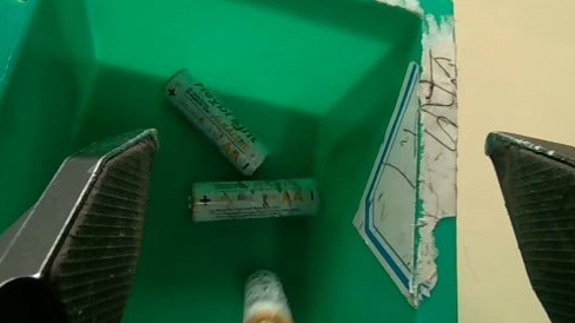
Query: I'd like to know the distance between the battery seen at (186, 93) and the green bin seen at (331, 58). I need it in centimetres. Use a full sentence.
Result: From the battery seen at (186, 93) to the green bin seen at (331, 58) it is 6 centimetres.
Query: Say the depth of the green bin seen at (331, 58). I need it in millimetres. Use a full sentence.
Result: In camera coordinates, the green bin seen at (331, 58) has a depth of 166 millimetres.
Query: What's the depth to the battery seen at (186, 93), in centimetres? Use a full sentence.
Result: The z-distance from the camera to the battery seen at (186, 93) is 19 centimetres.
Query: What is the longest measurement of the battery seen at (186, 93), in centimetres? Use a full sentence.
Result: The real-world length of the battery seen at (186, 93) comes to approximately 5 centimetres.
